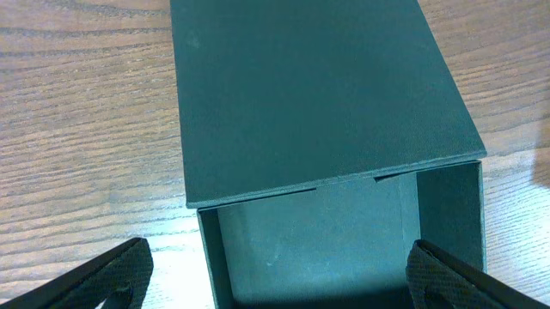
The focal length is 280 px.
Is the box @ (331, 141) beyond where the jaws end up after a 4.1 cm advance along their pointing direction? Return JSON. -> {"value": true}
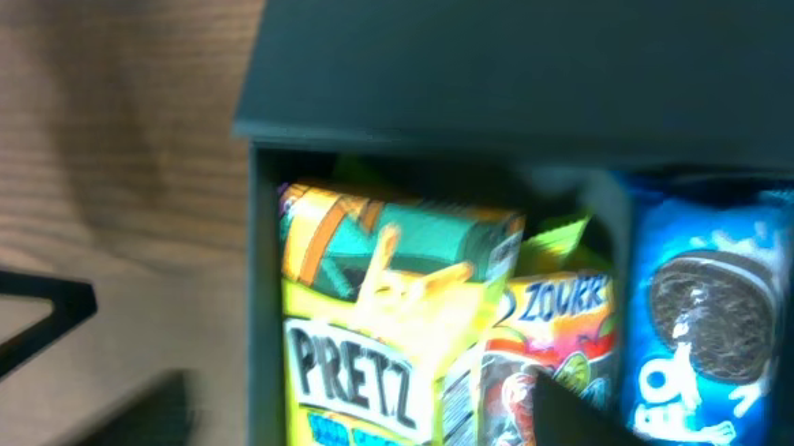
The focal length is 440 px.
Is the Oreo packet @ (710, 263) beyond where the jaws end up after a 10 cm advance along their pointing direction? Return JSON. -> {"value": false}
